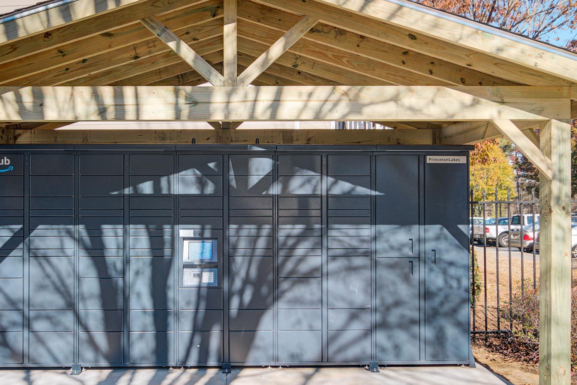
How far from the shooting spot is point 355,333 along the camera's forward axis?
17.2 ft

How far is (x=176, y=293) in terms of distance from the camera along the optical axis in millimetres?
4933

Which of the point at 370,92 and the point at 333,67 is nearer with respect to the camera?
the point at 370,92

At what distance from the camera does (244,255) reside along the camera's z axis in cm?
510

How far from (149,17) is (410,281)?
3.81m

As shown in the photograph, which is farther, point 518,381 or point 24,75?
point 518,381

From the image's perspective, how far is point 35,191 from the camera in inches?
187

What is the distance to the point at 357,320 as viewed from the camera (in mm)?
5238

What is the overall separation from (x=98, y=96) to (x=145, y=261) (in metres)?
1.96

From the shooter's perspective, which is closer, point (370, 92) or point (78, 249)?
point (370, 92)

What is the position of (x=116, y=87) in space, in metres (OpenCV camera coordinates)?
(-1.40, -0.85, 3.65)

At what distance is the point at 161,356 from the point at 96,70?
3.13 meters

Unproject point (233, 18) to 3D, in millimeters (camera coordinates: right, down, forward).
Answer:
(-474, -1455, 3895)

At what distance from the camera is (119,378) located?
4674 millimetres

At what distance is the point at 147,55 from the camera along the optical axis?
4741mm

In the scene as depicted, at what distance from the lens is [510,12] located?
914 cm

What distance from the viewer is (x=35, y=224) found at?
4725mm

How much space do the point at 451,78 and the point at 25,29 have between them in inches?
149

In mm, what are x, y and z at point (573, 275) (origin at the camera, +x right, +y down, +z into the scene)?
(3981, 1183, 7193)

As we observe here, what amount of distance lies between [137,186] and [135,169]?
0.60 feet

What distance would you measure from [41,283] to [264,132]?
9.90 ft
